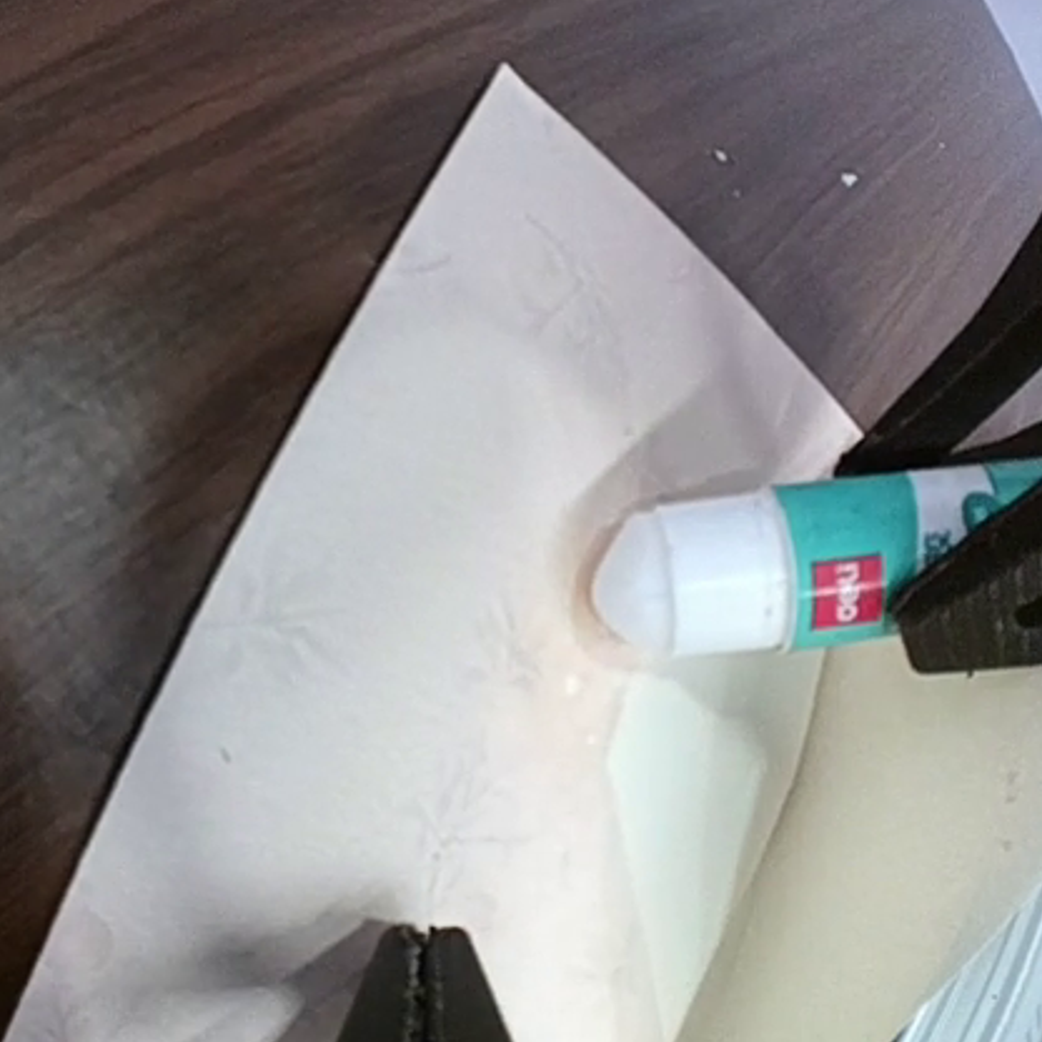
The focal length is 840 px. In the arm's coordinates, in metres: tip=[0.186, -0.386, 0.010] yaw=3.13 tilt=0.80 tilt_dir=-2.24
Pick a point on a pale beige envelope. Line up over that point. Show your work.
Pale beige envelope: at (399, 732)
Where the gripper would land: (410, 955)
Error right in the image ≈ -0.002 m
Error up in the image ≈ 0.029 m
Image right, in the arm's axes = (cos(yaw), sin(yaw)) = (cos(3.13), sin(3.13)) = (-1.000, 0.012)
Image up, in the arm's axes = (-sin(yaw), cos(yaw)) = (-0.012, -1.000)
Move = error right × image right + error up × image up = -0.002 × (-1.000, 0.012) + 0.029 × (-0.012, -1.000) = (0.002, -0.029) m
Target = tip + move = (0.186, -0.386) + (0.002, -0.029) = (0.188, -0.415) m
Distance to move = √(0.002² + (-0.029)²) = 0.029 m
Lined up before the move (within 0.02 m)? 0.029 ≥ 0.02, so no
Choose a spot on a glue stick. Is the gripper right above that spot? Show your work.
Glue stick: at (792, 564)
Where the gripper would land: (410, 955)
Error right in the image ≈ 0.038 m
Error up in the image ≈ 0.048 m
Image right, in the arm's axes = (cos(yaw), sin(yaw)) = (cos(3.13), sin(3.13)) = (-1.000, 0.012)
Image up, in the arm's axes = (-sin(yaw), cos(yaw)) = (-0.012, -1.000)
Move = error right × image right + error up × image up = 0.038 × (-1.000, 0.012) + 0.048 × (-0.012, -1.000) = (-0.039, -0.048) m
Target = tip + move = (0.186, -0.386) + (-0.039, -0.048) = (0.147, -0.434) m
Distance to move = √((-0.039)² + (-0.048)²) = 0.062 m
Lined up (within 0.02 m)? 0.062 ≥ 0.02, so no
